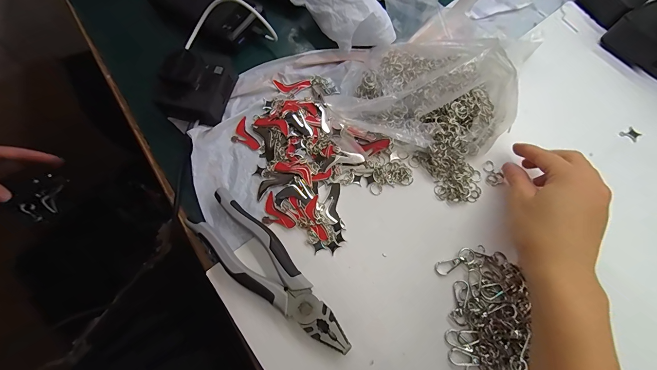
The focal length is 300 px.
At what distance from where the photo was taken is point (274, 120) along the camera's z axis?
34.7 centimetres

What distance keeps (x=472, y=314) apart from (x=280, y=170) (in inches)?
9.33

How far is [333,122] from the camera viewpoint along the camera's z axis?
34.1 centimetres

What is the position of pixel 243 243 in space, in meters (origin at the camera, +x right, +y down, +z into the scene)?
(-0.088, 0.060, 0.308)

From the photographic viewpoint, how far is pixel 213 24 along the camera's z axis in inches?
14.27

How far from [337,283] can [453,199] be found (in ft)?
0.484

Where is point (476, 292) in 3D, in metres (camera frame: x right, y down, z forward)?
(0.139, 0.101, 0.278)

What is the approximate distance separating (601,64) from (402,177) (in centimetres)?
29.3

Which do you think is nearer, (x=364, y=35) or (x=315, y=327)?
(x=315, y=327)

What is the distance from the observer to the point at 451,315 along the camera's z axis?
0.277 m

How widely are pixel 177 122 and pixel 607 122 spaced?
503 millimetres

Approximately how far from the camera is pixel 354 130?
13.39 inches

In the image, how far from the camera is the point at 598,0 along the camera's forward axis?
376 mm

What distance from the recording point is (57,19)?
0.684m

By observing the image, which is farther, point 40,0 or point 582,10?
point 40,0

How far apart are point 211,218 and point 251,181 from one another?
2.27 inches

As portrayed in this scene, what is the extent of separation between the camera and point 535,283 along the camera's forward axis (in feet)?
0.728

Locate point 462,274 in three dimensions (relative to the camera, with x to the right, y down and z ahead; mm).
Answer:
(129, 87, 286)

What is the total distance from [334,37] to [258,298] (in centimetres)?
29.8

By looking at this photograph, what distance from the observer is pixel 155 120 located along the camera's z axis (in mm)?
453

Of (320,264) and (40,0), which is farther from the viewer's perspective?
(40,0)

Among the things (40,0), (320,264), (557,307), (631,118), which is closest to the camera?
(557,307)

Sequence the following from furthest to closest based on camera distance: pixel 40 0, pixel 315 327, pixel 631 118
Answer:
pixel 40 0
pixel 631 118
pixel 315 327
